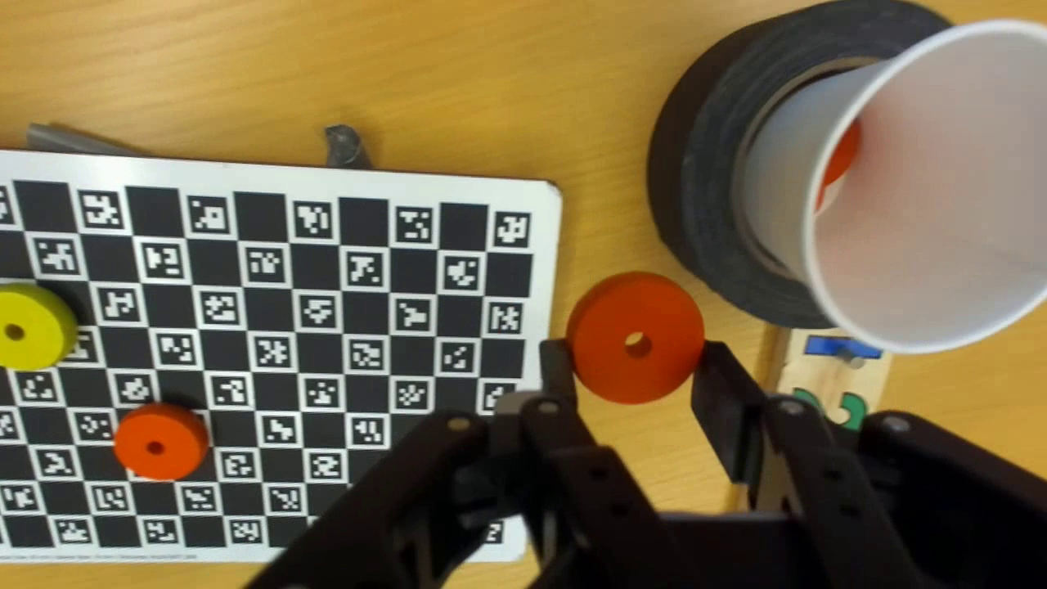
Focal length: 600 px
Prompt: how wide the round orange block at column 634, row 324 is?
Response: About 3.5 centimeters

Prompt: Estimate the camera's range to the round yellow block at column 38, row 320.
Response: About 23.7 centimeters

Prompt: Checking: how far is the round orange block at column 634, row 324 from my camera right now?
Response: About 15.7 centimeters

